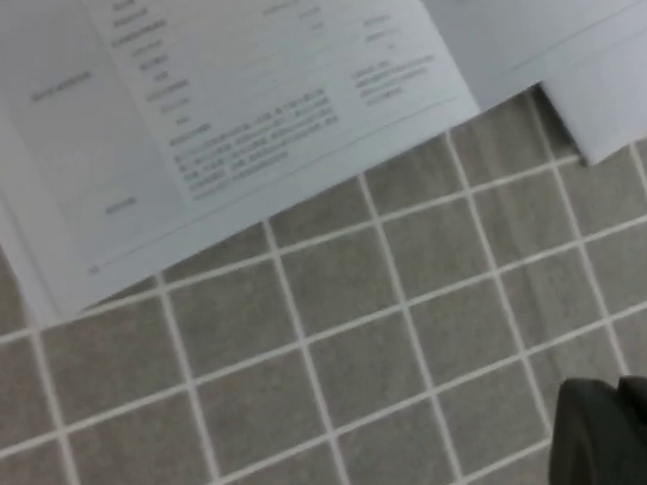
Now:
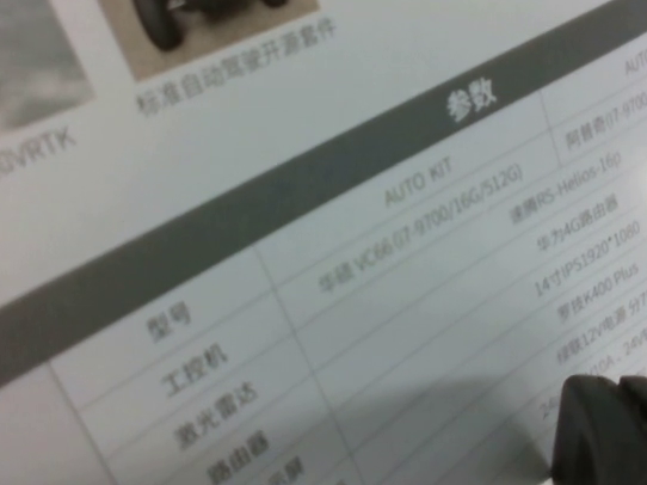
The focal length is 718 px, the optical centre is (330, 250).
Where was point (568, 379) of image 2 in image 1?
on the gripper
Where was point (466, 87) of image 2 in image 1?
out of view
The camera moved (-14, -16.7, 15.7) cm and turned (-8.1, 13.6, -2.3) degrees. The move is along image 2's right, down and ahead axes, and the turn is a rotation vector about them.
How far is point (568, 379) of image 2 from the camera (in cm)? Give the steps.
In image 1: it moves with the camera, so can't triangulate
Estimated depth: about 11.0 cm
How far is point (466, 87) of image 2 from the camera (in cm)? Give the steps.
In image 1: out of view, so can't triangulate
Estimated depth: about 12.4 cm
